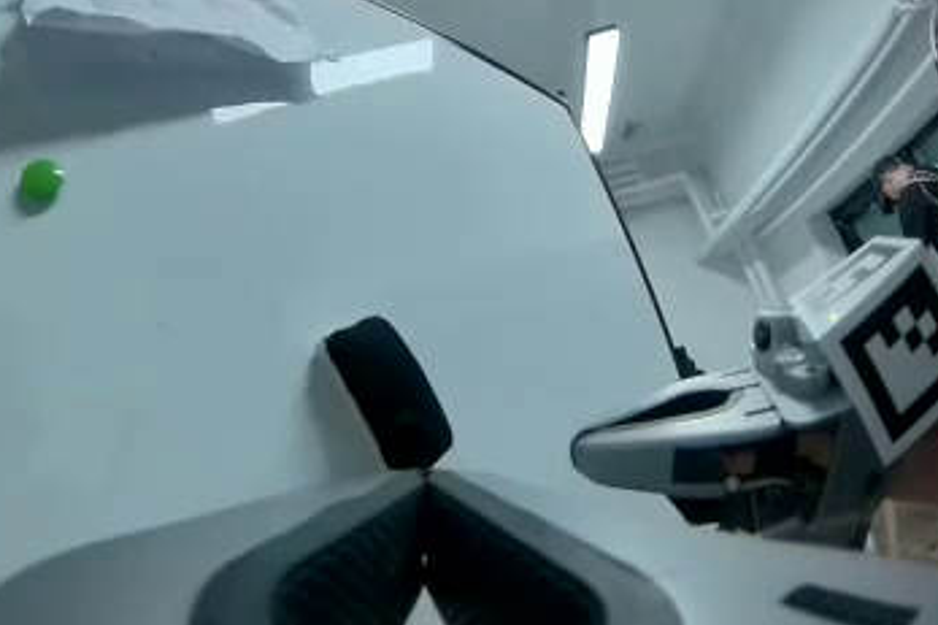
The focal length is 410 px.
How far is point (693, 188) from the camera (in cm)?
325.4
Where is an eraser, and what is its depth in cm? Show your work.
Position in the image: (390, 390)
Edge pixels: (361, 411), (425, 375)
Span in pixels = √((425 - 361)² + (411 - 375)²) = 73 px
Actual span ≈ 4.9 cm
Depth = focal length × actual span / span in pixels = 410 × 4.9 / 73 = 27.5 cm
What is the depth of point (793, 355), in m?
0.158
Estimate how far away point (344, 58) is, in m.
0.452
